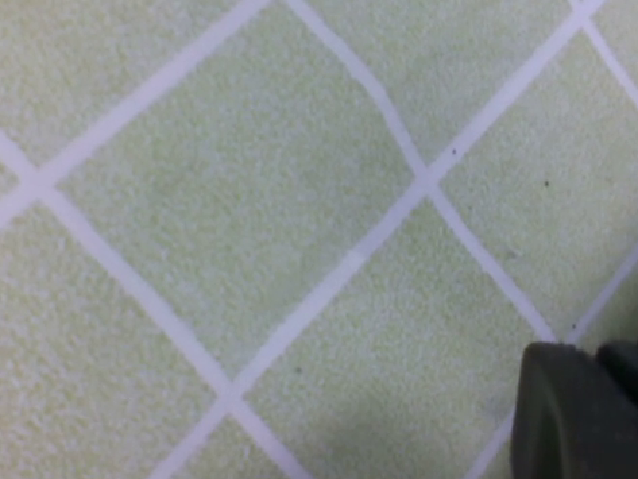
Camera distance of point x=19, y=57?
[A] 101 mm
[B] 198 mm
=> [A] 101 mm
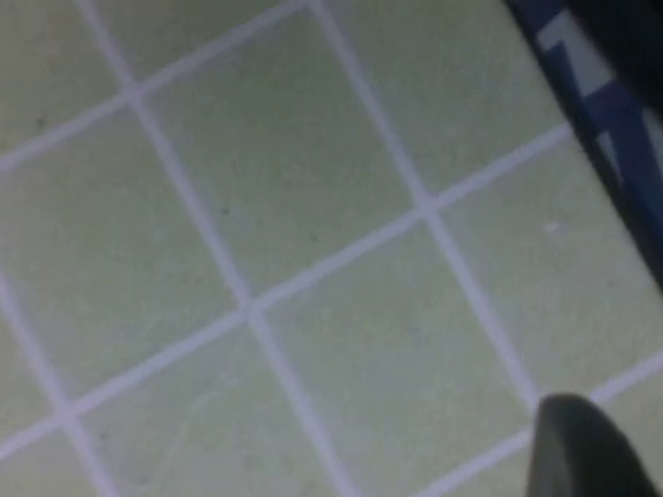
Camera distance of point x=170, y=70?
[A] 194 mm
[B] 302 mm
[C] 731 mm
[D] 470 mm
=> [A] 194 mm
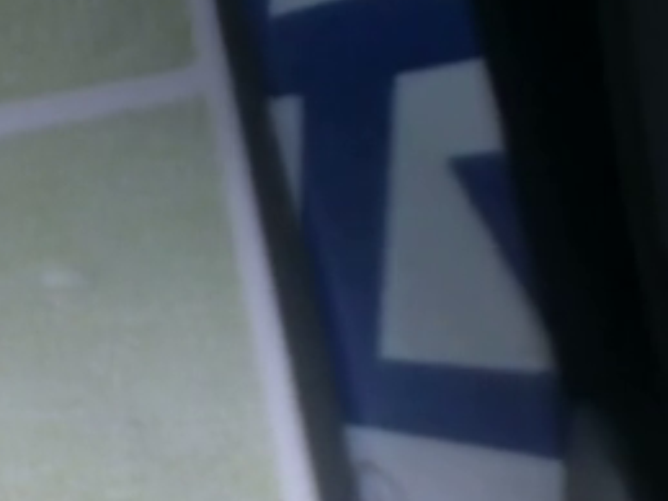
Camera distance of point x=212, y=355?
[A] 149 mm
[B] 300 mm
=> [A] 149 mm
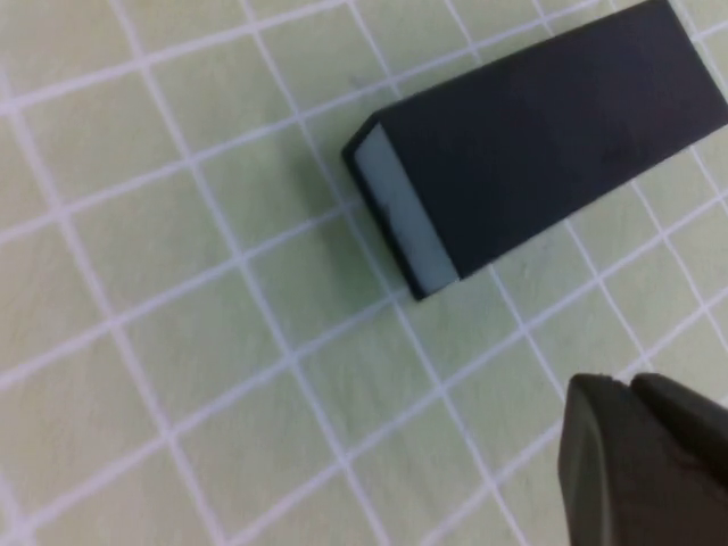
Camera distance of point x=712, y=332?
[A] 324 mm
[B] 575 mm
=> [A] 324 mm
